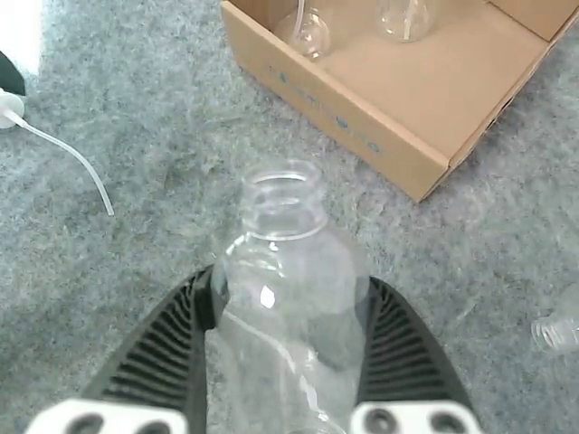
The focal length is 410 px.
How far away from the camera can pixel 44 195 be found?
0.266 m

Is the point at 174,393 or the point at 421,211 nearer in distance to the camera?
the point at 174,393

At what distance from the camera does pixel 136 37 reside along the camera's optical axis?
0.307 m

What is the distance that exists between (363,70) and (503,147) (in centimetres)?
10.9

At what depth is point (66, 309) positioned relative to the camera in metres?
0.243

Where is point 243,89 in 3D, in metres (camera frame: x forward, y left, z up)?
(0.290, 0.039, 0.091)

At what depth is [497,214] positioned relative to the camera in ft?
0.840

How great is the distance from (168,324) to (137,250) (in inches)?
6.42

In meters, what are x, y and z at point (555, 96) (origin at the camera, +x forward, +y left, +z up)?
(0.284, -0.179, 0.084)

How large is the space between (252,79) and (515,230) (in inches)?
7.93

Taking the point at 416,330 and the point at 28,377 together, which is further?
the point at 28,377

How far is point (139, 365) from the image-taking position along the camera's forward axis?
0.090 m

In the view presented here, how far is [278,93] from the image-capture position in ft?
0.909

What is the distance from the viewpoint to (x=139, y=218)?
260 millimetres

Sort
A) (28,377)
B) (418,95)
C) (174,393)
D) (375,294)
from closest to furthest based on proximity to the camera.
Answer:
(174,393)
(375,294)
(28,377)
(418,95)

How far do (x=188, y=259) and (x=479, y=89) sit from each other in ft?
0.743

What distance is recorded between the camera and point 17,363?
0.234 m

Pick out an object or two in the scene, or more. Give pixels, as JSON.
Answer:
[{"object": "clear bottle", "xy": [288, 263]}]
